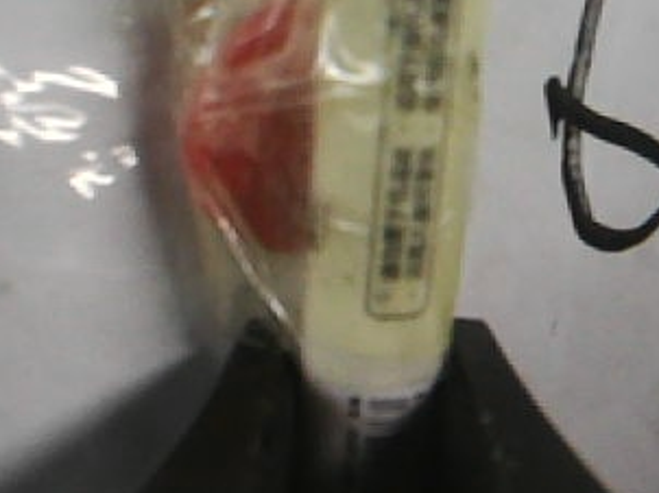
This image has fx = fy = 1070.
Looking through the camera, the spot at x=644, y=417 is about 6.6 in away.
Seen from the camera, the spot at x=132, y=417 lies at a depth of 4.9 in.
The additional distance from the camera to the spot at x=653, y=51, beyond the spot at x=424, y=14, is 1.9 in.
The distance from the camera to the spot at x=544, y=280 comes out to 5.9 in.
